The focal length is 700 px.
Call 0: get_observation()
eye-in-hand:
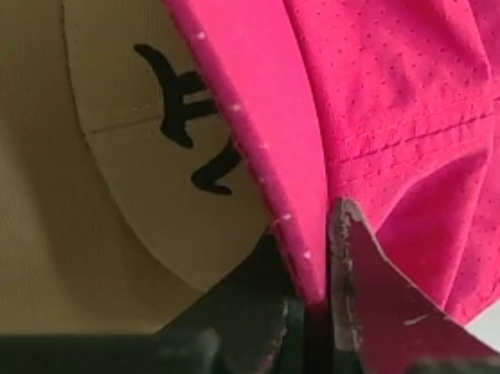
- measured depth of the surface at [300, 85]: 13 centimetres
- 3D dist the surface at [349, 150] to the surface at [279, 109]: 4 centimetres
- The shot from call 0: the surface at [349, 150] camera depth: 14 centimetres
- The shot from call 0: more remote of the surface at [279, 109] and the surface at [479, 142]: the surface at [479, 142]
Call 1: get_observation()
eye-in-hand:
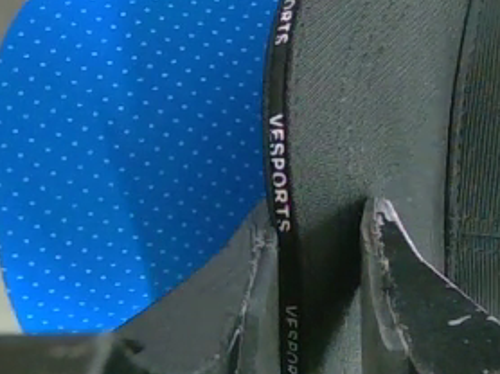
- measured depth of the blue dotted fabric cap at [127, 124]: 17 centimetres
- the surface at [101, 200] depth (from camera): 17 centimetres
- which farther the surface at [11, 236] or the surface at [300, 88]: the surface at [11, 236]
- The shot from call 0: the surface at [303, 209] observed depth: 10 centimetres
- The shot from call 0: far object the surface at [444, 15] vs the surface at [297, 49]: the surface at [444, 15]
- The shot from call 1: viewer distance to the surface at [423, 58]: 15 centimetres
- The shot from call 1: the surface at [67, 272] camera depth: 17 centimetres
